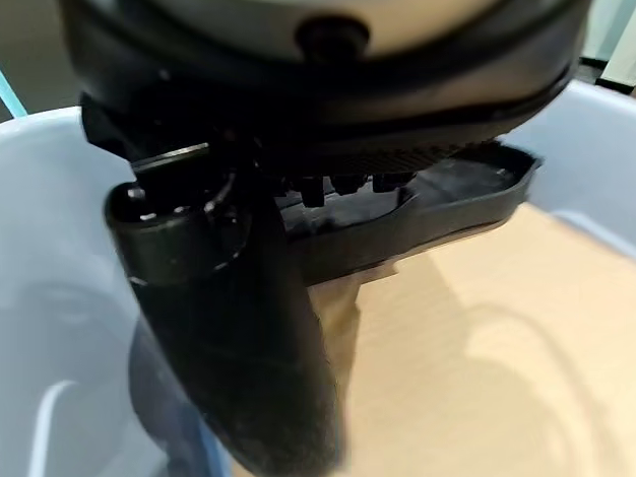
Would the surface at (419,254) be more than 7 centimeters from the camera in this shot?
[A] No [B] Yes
[B] Yes
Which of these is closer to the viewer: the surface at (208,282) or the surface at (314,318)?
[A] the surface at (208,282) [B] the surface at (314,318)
[A] the surface at (208,282)
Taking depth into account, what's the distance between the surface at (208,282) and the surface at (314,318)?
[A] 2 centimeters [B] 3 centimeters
[B] 3 centimeters
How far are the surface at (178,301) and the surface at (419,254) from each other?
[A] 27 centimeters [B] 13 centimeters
[B] 13 centimeters
